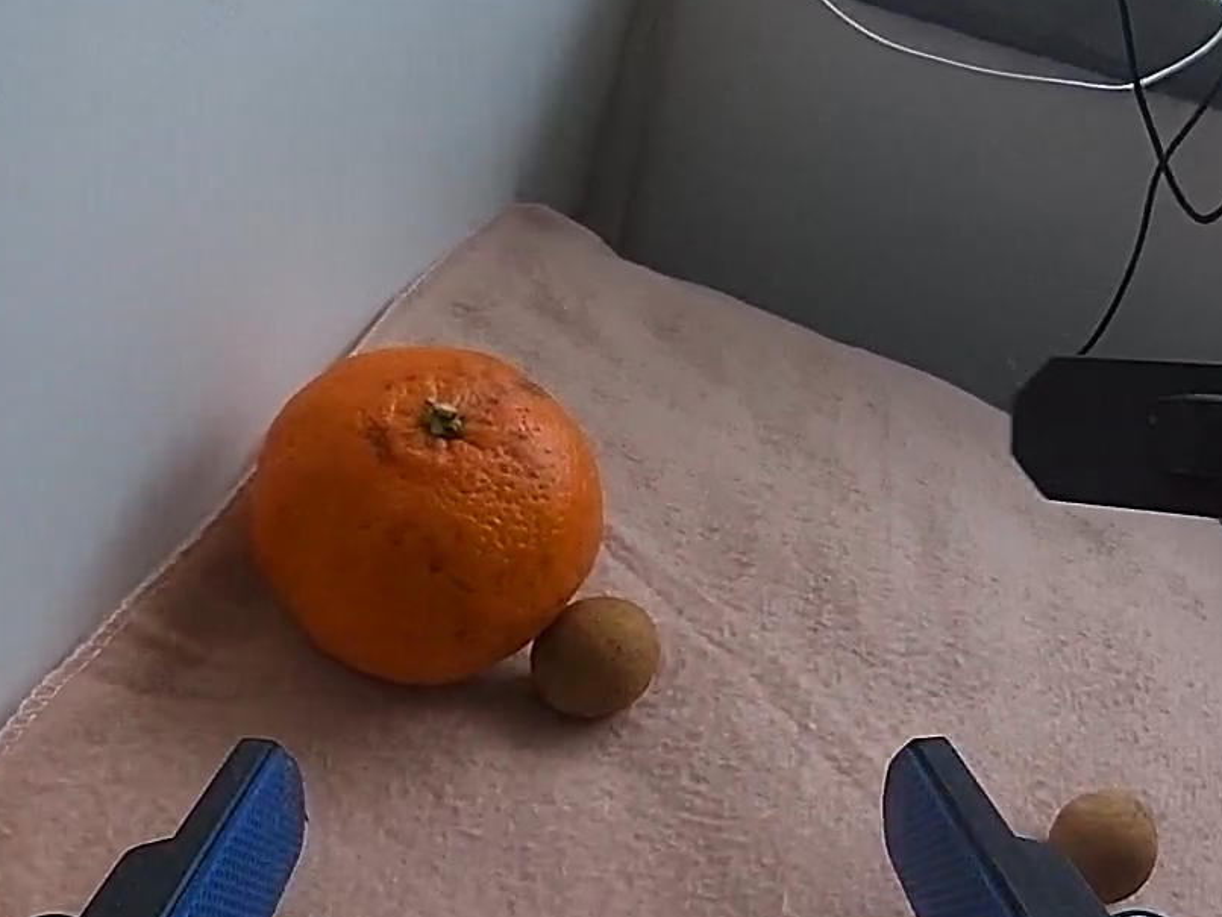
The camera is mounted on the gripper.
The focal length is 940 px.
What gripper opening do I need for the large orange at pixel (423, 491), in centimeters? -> 6.7 cm
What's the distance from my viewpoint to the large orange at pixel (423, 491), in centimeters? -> 16.5 cm
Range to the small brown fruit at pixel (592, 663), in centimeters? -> 18.7 cm
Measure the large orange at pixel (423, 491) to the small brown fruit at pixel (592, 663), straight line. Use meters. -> 0.051 m
